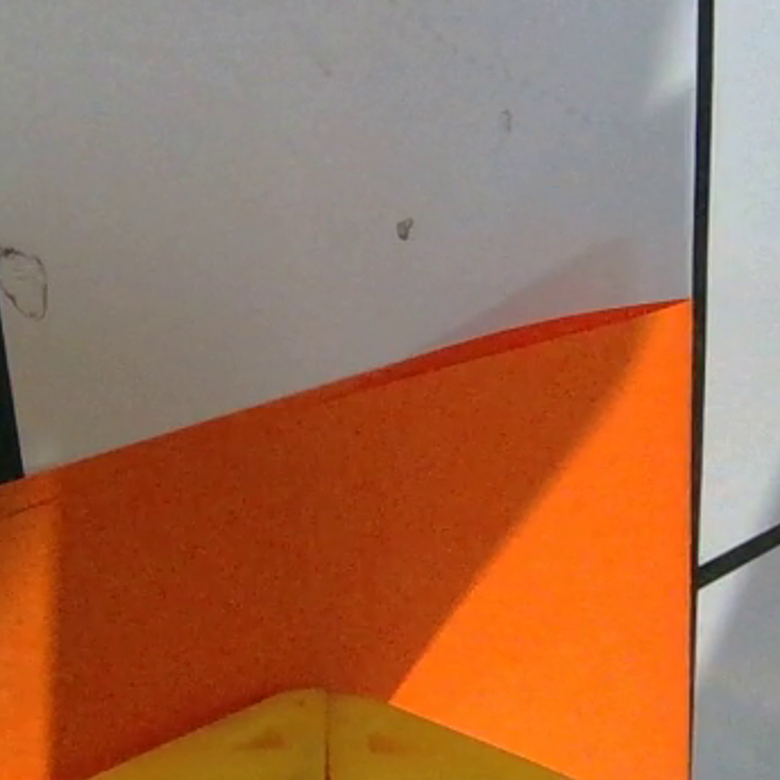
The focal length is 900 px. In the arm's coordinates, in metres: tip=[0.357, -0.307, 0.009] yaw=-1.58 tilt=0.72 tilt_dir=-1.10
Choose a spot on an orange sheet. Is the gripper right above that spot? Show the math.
Orange sheet: pixel (445, 533)
Going straight down, the gripper lands at: (311, 737)
Error right in the image ~ 0.017 m
Error up in the image ~ 0.019 m
Image right, in the arm's axes = (cos(yaw), sin(yaw)) = (cos(-1.58), sin(-1.58)) = (-0.009, -1.000)
Image up, in the arm's axes = (-sin(yaw), cos(yaw)) = (1.000, -0.009)
Move = error right * image right + error up * image up = 0.017 * (-0.009, -1.000) + 0.019 * (1.000, -0.009) = (0.019, -0.017) m
New position = tip + move = (0.357, -0.307) + (0.019, -0.017) = (0.376, -0.324) m
Distance to move = sqrt(0.019**2 + (-0.017)**2) = 0.025 m
Lined up (within 0.02 m)? 0.025 >= 0.02, so no
